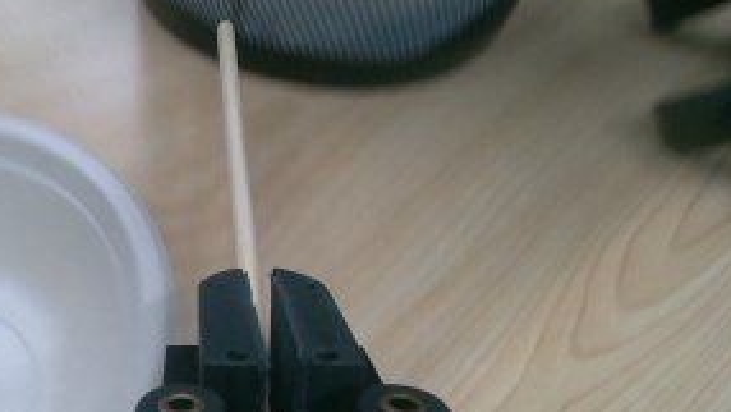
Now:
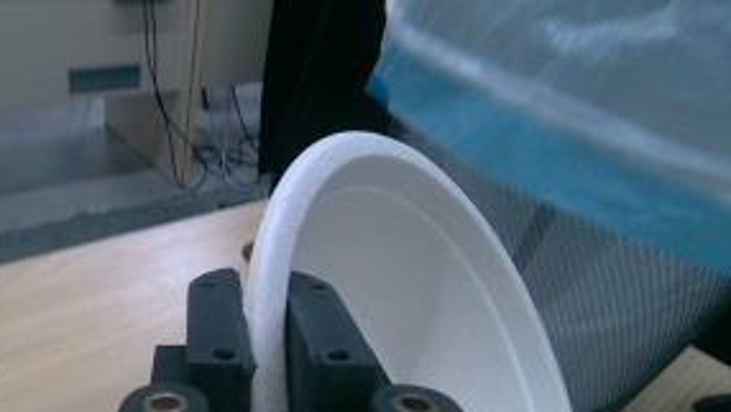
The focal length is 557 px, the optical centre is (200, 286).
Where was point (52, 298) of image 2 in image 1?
out of view
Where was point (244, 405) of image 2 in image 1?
on the gripper
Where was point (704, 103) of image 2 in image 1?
out of view
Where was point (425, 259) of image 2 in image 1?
out of view
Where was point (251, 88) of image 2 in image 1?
out of view
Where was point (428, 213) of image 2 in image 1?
out of view
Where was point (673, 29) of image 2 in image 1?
out of view
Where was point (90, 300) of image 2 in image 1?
out of view
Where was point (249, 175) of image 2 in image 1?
out of view
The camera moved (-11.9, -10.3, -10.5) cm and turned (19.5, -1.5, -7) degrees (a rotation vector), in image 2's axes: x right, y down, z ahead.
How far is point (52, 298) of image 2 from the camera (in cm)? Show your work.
In image 1: out of view, so can't triangulate
Estimated depth ≈ 43.2 cm
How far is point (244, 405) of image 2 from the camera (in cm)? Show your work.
In image 1: it moves with the camera, so can't triangulate
Estimated depth ≈ 7.7 cm
